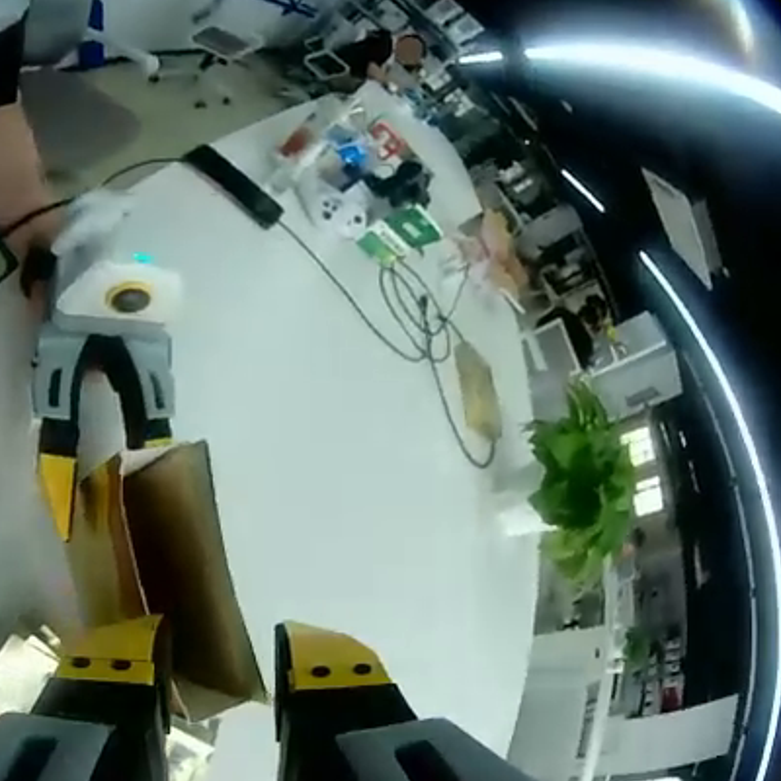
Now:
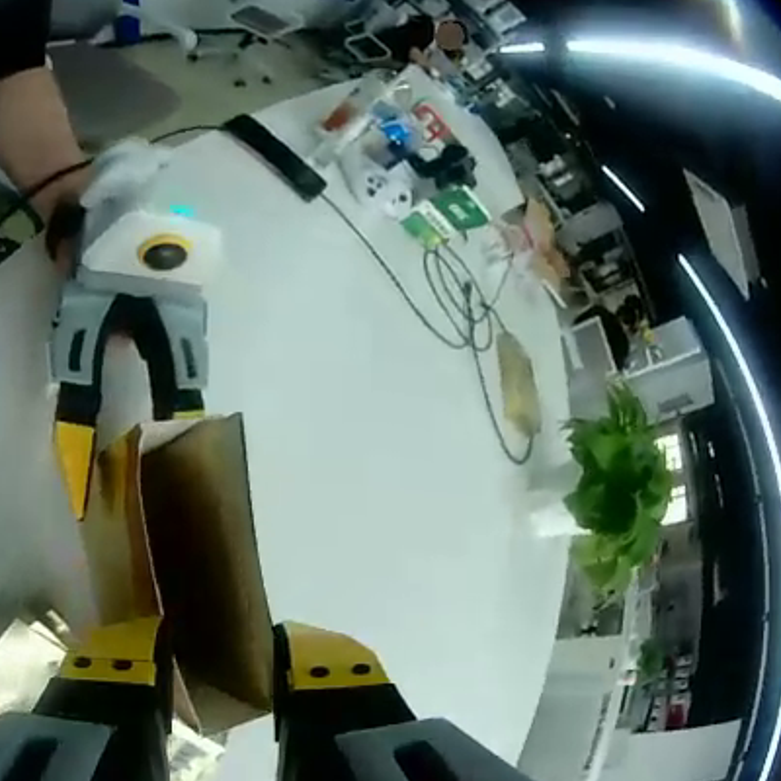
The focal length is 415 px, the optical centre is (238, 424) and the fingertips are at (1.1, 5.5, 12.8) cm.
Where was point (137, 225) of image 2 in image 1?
[104, 274]
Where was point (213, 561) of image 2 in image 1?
[189, 576]
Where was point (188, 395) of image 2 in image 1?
[157, 424]
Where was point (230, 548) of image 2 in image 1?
[203, 565]
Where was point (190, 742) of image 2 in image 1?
[180, 744]
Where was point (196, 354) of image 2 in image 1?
[163, 386]
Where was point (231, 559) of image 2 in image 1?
[205, 574]
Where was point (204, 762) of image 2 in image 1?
[194, 763]
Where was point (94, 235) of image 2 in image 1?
[66, 282]
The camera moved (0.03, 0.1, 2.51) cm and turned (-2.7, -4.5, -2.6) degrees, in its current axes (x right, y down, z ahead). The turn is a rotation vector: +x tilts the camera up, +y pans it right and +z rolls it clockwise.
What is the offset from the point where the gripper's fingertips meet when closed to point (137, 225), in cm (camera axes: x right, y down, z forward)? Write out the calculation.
Same point in image 1: (104, 274)
Lens distortion: too large to triangulate
Estimated depth ~ 17.6 cm
Right of the camera ~ -4.8 cm
Down from the camera ~ -9.4 cm
Offset = (right, down, depth) - fingertips = (-4.8, -9.4, 17.6) - (1.1, 5.5, 12.8) = (-5.9, -14.9, 4.8) cm
Between the fingers? no
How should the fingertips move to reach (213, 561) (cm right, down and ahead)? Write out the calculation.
Same point in image 1: (189, 576)
Lens distortion: small
With the camera's turn undone = (189, 576) rotated by (2.7, 4.5, 2.6) degrees = (216, 552)
Disparity in y = 552 - 561 = -9 px, too small to triangulate
Estimated depth ~ 14.5 cm
Right of the camera ~ -0.9 cm
Down from the camera ~ 5.0 cm
Offset = (right, down, depth) - fingertips = (-0.9, 5.0, 14.5) - (1.1, 5.5, 12.8) = (-2.0, -0.5, 1.7) cm
Between the fingers? no
